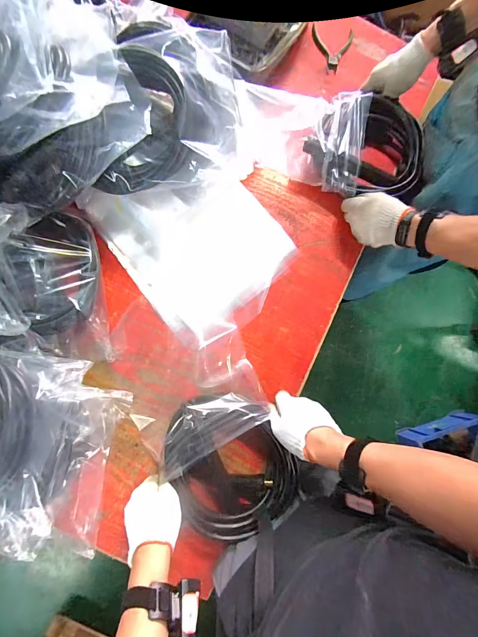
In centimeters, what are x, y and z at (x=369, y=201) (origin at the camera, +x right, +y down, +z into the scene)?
(23.6, -21.3, 57.8)

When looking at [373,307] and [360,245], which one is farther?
[373,307]

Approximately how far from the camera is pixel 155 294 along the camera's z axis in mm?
620

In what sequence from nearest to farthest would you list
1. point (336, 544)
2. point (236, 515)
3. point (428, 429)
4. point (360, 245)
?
point (336, 544) → point (236, 515) → point (360, 245) → point (428, 429)

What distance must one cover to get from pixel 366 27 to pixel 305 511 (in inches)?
39.97

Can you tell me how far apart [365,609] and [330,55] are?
0.952 metres

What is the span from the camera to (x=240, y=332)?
0.608 metres

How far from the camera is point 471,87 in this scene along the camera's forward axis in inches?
19.78

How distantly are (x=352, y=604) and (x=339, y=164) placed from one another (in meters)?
0.648

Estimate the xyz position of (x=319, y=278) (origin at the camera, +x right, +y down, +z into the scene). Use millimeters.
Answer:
(163, -82, 650)

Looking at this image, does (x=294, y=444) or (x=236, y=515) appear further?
(x=236, y=515)

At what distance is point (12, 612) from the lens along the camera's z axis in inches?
45.83

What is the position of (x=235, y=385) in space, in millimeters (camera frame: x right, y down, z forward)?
(-7, 128, 608)

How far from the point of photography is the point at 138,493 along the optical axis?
52.0 cm

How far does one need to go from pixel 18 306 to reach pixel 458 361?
1700 millimetres

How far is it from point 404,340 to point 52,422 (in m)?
1.432

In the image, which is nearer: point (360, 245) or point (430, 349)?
point (360, 245)

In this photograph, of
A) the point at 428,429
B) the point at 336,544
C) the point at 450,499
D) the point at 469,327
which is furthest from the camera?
the point at 469,327

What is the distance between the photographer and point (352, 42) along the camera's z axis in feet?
2.390

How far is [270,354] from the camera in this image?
61.7 cm

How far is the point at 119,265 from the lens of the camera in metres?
0.629

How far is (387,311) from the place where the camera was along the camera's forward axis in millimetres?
1441

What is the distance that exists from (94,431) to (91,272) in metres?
0.277
